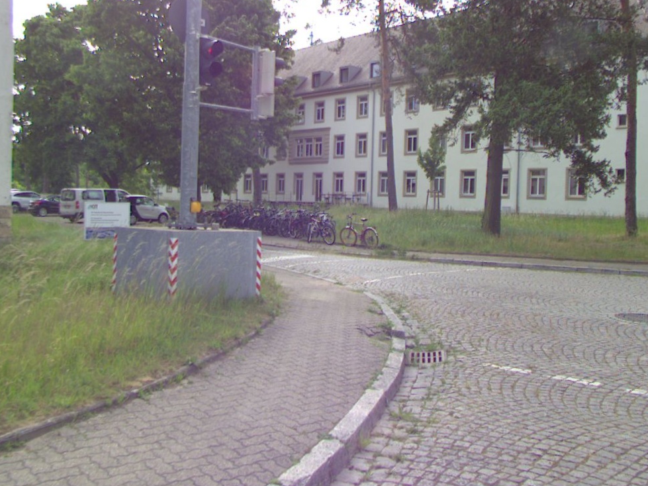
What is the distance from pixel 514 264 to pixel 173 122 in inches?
631

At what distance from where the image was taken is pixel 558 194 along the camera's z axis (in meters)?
47.9

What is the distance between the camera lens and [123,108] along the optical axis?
2742 cm

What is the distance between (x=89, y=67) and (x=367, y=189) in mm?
36746

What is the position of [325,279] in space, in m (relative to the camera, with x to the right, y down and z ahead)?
(0.03, 0.68, 13.02)

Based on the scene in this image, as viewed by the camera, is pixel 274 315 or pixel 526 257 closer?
pixel 274 315

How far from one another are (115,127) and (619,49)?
22378 millimetres

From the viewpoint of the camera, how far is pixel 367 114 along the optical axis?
200 feet

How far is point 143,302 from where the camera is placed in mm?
6334

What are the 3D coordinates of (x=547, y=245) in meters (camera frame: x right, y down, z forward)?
(6.50, 0.07, 19.73)

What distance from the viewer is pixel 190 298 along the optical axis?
7.12 meters

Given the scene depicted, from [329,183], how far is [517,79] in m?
45.1

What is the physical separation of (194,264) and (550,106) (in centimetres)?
1315

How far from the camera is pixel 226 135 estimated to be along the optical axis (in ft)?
109

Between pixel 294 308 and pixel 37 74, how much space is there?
50.7m

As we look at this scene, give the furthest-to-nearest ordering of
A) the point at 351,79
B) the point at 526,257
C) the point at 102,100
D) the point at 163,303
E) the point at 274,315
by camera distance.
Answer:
the point at 351,79 > the point at 102,100 > the point at 526,257 > the point at 274,315 > the point at 163,303

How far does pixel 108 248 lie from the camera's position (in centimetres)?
903

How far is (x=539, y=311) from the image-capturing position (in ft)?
31.5

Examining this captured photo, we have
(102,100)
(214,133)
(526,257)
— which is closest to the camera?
(526,257)

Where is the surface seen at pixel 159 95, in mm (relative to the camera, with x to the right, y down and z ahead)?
(-7537, -6505, 29529)

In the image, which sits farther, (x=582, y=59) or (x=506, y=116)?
(x=582, y=59)

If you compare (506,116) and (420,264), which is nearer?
(420,264)

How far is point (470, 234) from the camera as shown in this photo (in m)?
21.8
